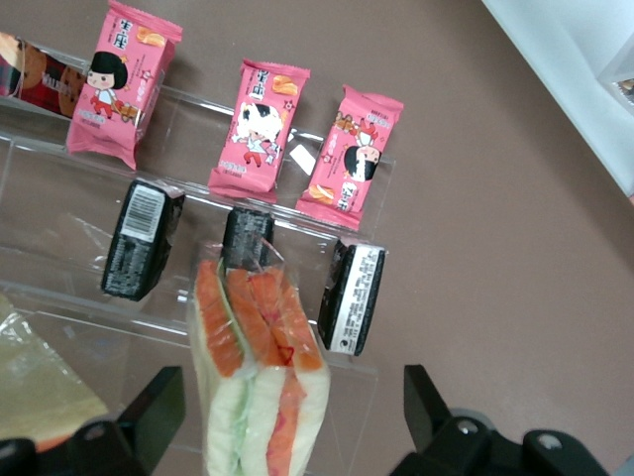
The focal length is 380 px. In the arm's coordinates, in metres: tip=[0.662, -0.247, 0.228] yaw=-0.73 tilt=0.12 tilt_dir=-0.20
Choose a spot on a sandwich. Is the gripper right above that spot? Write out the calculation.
Sandwich: pixel (260, 372)
Going straight down, the gripper lands at: (297, 369)
Offset right in the picture: about -0.014 m
Offset up in the picture: about 0.006 m
Picture right, in the arm's axes = (cos(yaw), sin(yaw)) = (cos(-0.73), sin(-0.73)) = (0.745, -0.667)
Picture up, in the arm's axes = (-sin(yaw), cos(yaw)) = (0.667, 0.745)
Move = offset right * picture right + offset up * picture up = -0.014 * (0.745, -0.667) + 0.006 * (0.667, 0.745) = (-0.006, 0.014) m
Goal = tip + move = (0.662, -0.247) + (-0.006, 0.014) = (0.656, -0.233) m
Length of the move = sqrt((-0.006)^2 + 0.014^2) = 0.015 m
Lined up (within 0.02 m)? 0.015 < 0.02, so yes
